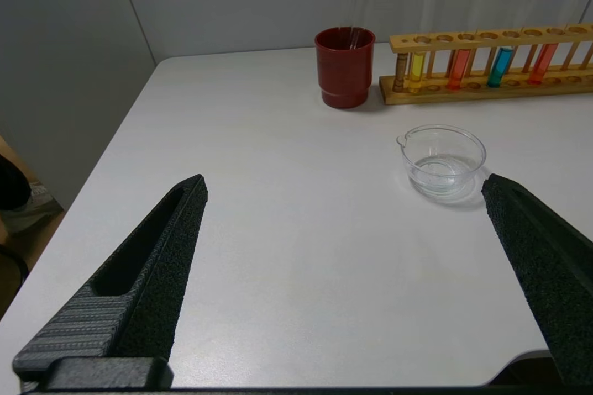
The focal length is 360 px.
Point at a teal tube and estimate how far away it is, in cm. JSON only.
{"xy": [500, 68], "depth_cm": 49.2}
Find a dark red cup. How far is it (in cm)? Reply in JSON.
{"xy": [342, 62], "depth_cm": 46.2}
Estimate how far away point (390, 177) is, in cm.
40.9
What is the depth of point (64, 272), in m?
0.34
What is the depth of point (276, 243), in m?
0.35
